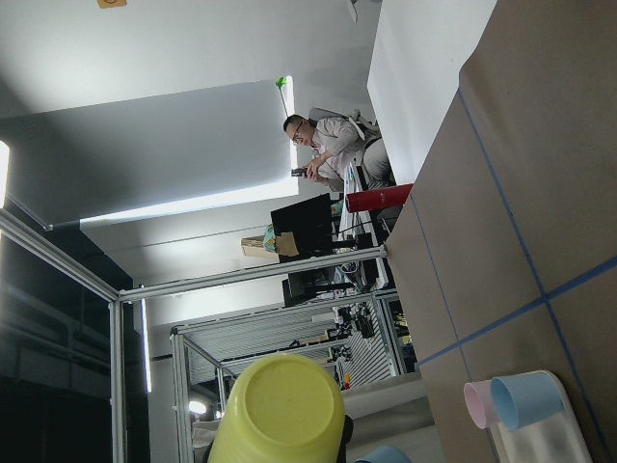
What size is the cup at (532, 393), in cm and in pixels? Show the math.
True size ≈ 9.9 cm
Edges: (496, 406), (556, 385)
Apparent size = √((556 - 496)² + (406 - 385)²) = 64 px
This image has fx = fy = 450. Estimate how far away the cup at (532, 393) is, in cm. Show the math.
Depth = focal length · true size / apparent size = 450 · 9.9 / 64 = 69.6 cm
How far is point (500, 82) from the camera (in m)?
0.674
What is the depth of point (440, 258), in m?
1.053
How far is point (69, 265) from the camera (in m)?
1.142
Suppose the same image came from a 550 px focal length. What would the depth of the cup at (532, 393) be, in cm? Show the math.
Depth = focal length · true size / apparent size = 550 · 9.9 / 64 = 85.1 cm
